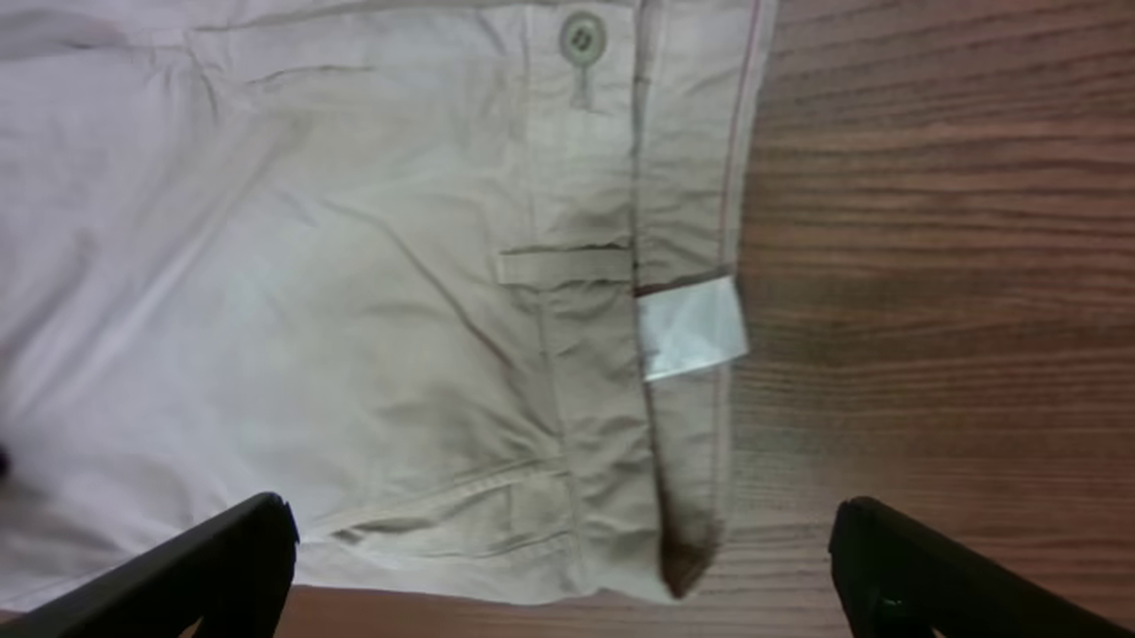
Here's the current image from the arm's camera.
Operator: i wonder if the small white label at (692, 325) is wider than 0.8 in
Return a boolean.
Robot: True
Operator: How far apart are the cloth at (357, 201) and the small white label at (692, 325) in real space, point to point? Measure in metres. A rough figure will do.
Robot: Around 0.16 m
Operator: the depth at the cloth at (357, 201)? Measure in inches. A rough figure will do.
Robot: Around 10 in
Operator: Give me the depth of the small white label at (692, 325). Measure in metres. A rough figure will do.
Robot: Around 0.25 m
